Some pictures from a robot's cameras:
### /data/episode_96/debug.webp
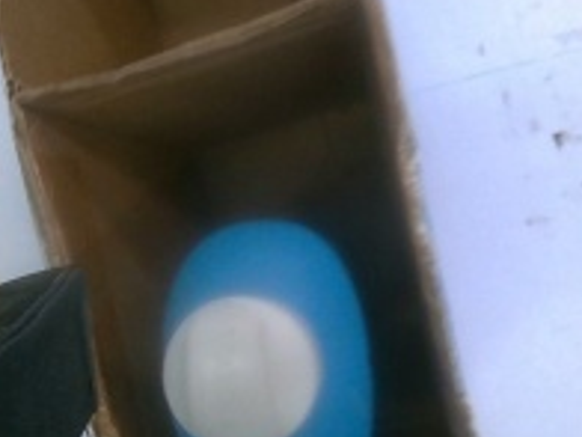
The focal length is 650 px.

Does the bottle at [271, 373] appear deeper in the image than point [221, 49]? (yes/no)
no
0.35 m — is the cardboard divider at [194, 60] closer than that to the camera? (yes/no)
yes
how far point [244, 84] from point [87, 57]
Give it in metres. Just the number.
0.060
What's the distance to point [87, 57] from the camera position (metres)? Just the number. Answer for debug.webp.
0.230
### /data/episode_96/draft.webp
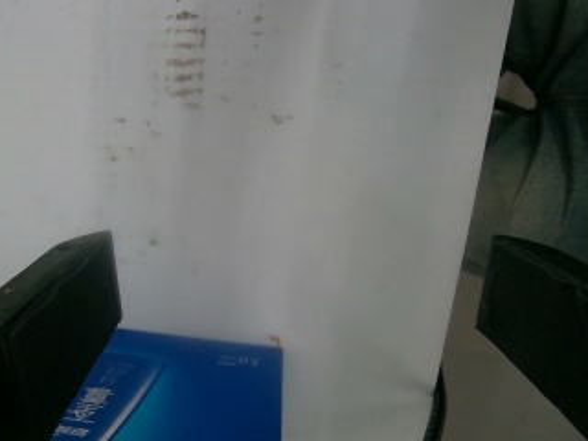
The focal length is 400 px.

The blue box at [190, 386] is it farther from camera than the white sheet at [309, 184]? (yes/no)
no
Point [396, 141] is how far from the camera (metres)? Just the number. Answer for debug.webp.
0.160
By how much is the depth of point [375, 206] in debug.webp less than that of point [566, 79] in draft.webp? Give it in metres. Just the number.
0.138
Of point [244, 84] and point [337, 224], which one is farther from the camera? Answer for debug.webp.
point [337, 224]
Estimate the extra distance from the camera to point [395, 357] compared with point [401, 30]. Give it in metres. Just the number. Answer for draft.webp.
0.056
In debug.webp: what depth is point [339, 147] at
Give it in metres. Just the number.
0.322
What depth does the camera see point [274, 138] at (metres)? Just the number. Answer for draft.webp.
0.315
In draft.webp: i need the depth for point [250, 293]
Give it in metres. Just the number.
0.342
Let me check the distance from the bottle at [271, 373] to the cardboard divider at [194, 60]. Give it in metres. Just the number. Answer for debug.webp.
0.085
